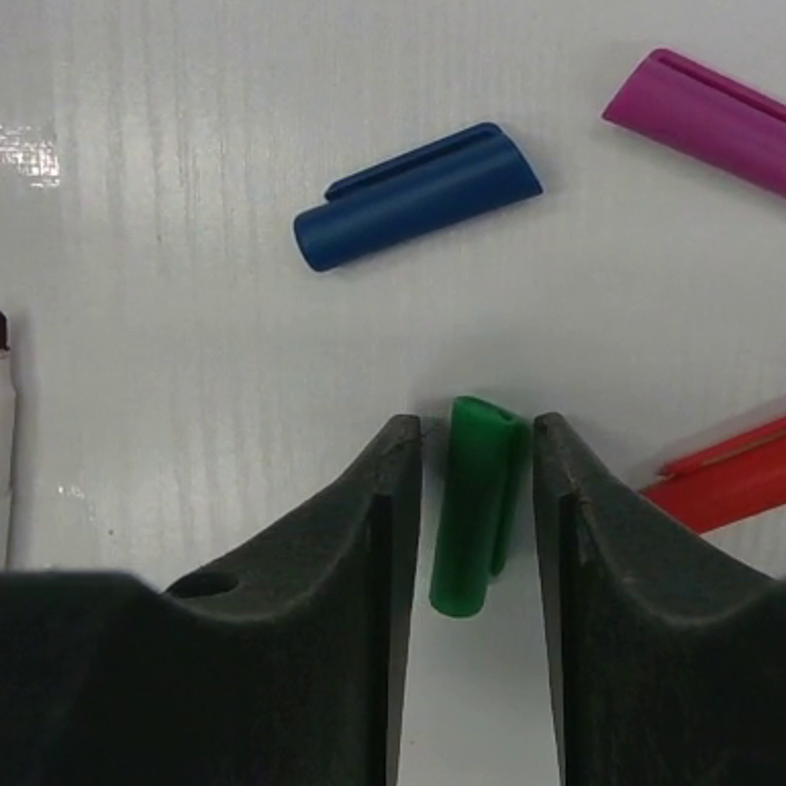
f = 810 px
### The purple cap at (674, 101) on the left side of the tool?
No.

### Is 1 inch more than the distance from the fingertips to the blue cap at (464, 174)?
No.

